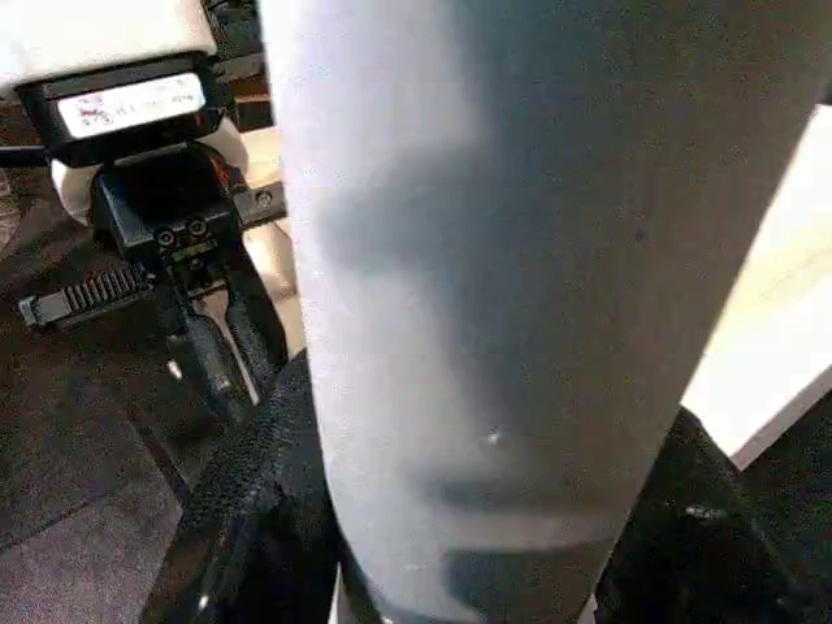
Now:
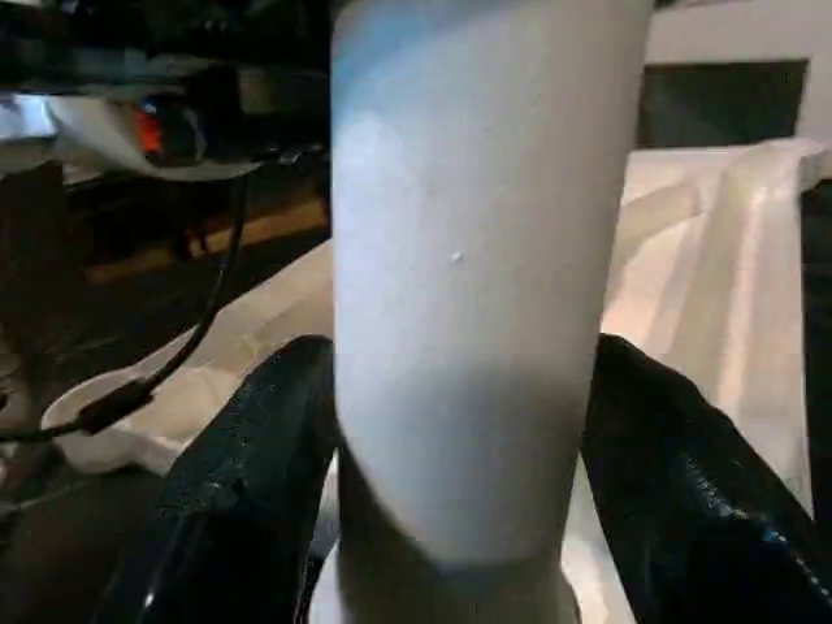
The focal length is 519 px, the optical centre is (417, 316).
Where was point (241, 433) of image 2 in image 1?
on the gripper
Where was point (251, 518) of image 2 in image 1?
on the gripper
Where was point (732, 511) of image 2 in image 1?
on the gripper
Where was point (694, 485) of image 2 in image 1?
on the gripper
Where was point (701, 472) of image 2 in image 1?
on the gripper
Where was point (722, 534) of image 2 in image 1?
on the gripper
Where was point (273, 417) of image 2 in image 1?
on the gripper
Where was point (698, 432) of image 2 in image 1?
on the gripper
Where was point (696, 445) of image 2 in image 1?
on the gripper
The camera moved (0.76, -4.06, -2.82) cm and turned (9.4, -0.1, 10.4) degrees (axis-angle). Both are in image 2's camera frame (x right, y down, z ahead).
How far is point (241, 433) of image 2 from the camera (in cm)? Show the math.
In image 1: it moves with the camera, so can't triangulate
Depth: about 7.2 cm
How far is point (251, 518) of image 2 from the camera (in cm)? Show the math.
In image 1: it moves with the camera, so can't triangulate
Depth: about 6.4 cm
